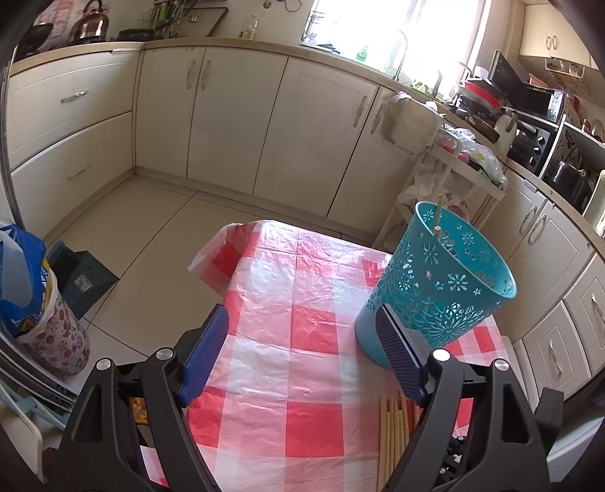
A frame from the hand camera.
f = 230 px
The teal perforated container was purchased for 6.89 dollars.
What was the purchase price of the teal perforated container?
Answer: 6.89 dollars
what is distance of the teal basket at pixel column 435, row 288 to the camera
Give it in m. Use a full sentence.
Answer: The camera sees the teal basket at pixel column 435, row 288 at a depth of 0.158 m.
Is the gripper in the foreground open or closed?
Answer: The gripper is open.
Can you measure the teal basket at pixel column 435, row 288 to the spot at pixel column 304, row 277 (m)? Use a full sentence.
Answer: The teal basket at pixel column 435, row 288 and the spot at pixel column 304, row 277 are 0.180 m apart.
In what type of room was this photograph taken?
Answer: A kitchen
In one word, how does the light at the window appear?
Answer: Bright
